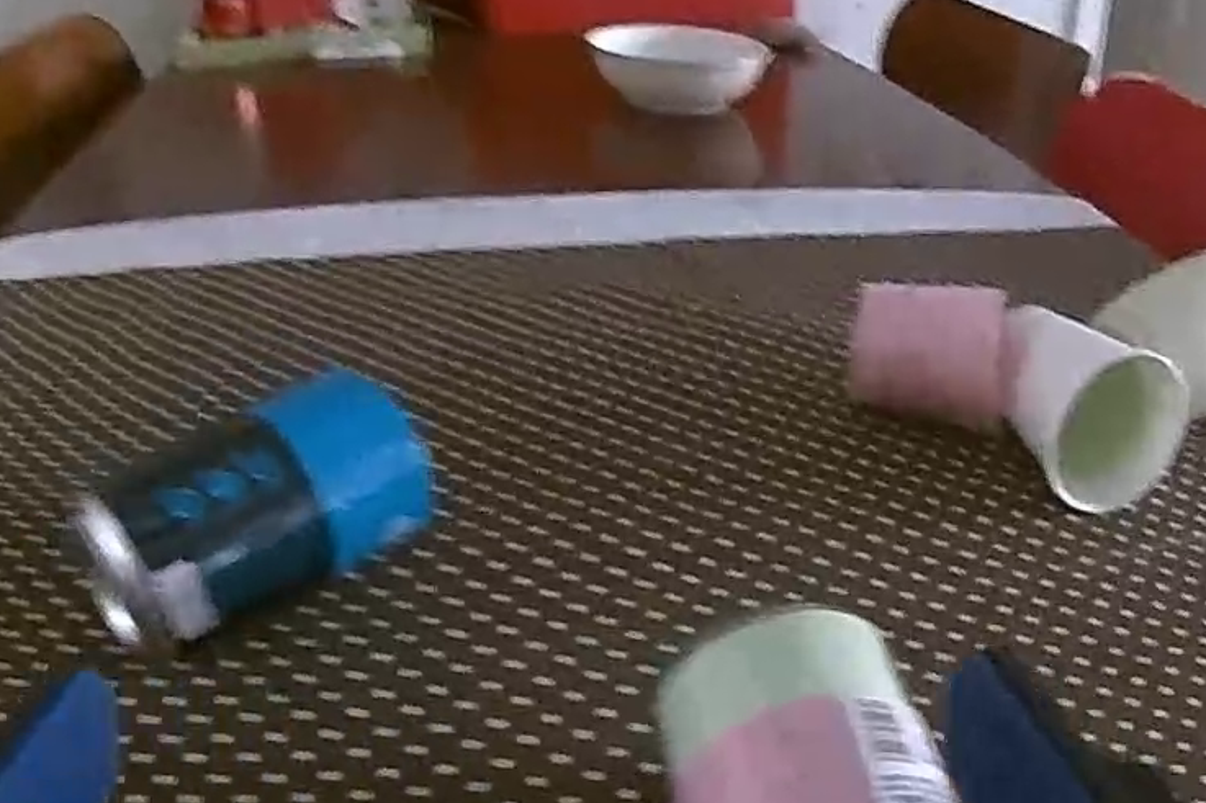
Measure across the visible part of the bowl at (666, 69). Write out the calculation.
True size: about 15.4 cm
Edge pixels: (598, 66), (763, 75)
Apparent size = sqrt((763 - 598)^2 + (75 - 66)^2) = 165 px
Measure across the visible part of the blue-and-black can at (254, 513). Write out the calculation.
True size: about 6.1 cm
Edge pixels: (212, 428), (293, 592)
Apparent size = sqrt((293 - 212)^2 + (592 - 428)^2) = 183 px
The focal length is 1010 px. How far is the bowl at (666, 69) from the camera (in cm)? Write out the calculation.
Distance from the camera = focal length * true size / apparent size = 1010 * 15.4 / 165 = 94.3 cm
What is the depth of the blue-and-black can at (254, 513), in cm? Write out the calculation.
Distance from the camera = focal length * true size / apparent size = 1010 * 6.1 / 183 = 33.7 cm
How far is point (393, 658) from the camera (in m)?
0.330
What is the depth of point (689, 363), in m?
0.500
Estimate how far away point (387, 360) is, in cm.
50.4
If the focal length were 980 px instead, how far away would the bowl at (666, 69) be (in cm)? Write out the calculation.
Distance from the camera = focal length * true size / apparent size = 980 * 15.4 / 165 = 91.5 cm
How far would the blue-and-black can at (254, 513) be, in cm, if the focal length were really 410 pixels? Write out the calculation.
Distance from the camera = focal length * true size / apparent size = 410 * 6.1 / 183 = 13.7 cm
